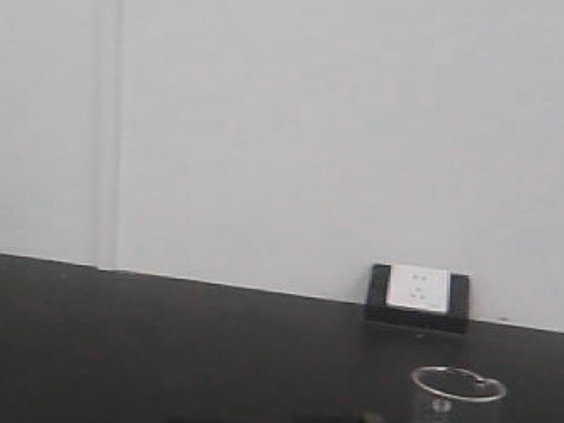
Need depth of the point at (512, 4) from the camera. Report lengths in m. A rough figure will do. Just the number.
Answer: 1.2
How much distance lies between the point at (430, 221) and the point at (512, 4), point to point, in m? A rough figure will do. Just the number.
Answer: 0.3
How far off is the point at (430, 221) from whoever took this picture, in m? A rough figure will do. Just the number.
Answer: 1.3
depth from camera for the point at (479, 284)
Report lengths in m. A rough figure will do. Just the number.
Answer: 1.3
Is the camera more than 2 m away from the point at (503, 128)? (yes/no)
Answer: No.
